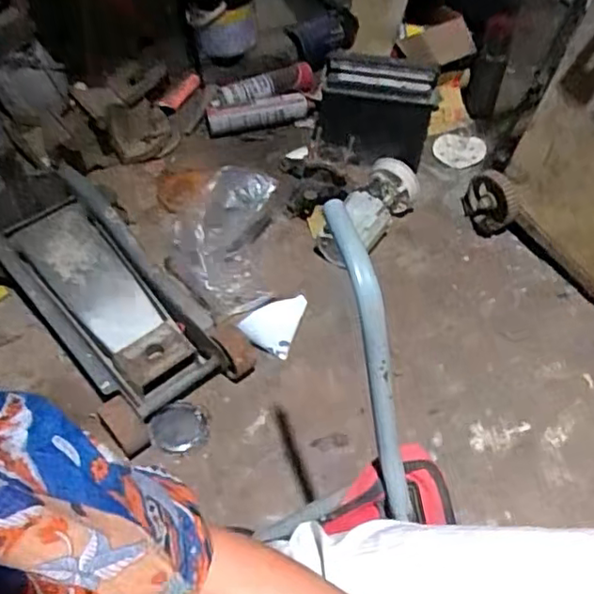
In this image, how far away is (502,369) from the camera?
3.561 ft

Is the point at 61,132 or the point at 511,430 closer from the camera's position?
the point at 511,430

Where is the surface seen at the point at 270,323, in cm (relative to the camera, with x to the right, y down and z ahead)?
(-4.8, 4.8, 109.7)

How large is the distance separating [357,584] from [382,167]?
38.57 inches

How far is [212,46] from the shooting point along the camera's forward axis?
1515 mm

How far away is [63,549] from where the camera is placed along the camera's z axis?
0.258 m

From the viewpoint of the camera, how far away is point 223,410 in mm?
1014

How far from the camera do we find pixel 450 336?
113.4 centimetres

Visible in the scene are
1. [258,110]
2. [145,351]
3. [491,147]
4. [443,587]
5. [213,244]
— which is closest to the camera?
[443,587]

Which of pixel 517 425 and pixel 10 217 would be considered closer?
pixel 517 425

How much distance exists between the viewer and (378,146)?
1.569 metres

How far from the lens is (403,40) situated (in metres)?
1.440

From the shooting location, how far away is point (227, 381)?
104.0cm

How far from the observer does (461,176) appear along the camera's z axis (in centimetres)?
137.1

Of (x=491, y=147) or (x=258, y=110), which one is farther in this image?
(x=258, y=110)

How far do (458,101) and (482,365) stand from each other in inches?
28.36

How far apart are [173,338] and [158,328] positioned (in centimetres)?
3.1

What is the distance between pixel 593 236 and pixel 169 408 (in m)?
0.803

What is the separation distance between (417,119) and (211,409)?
811 mm

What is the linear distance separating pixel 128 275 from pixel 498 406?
2.205 ft

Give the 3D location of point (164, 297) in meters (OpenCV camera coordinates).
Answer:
(-0.232, 0.001, 1.069)

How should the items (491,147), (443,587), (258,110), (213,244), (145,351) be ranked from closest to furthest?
(443,587) < (145,351) < (213,244) < (491,147) < (258,110)

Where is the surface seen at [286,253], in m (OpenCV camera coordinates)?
(-0.023, -0.089, 1.273)
